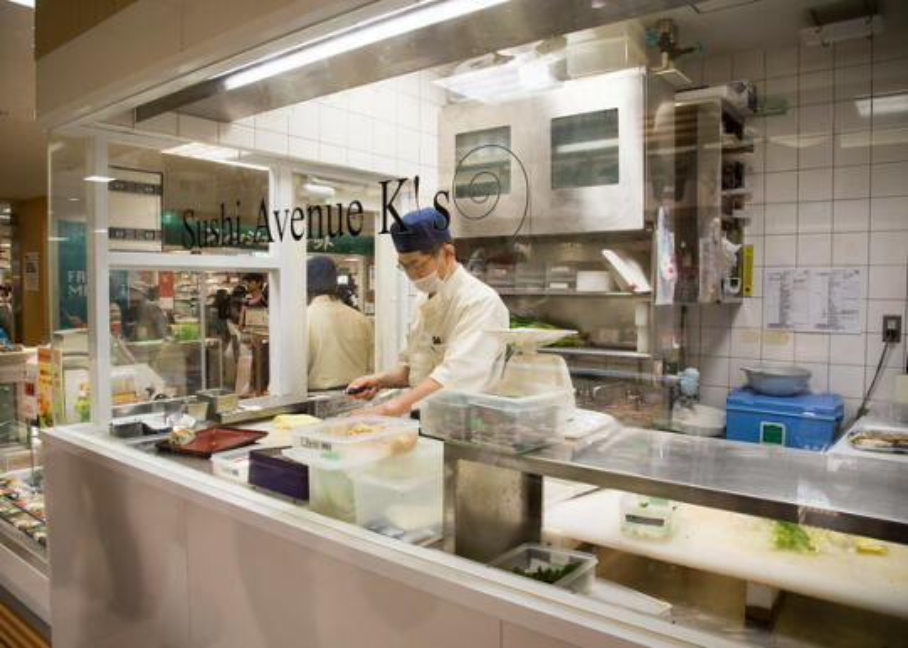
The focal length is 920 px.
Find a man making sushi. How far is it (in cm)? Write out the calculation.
Location: (438, 322)
Opposite edges: (429, 394), (444, 217)
Span in pixels = sqrt((444 - 429)^2 + (394 - 217)^2) = 178 px
True span: about 69.3 cm
Depth = focal length * true span / span in pixels = 920 * 69.3 / 178 = 358.2 cm
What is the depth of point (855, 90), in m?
2.713
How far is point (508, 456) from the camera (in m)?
3.073
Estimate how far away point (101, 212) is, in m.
4.746
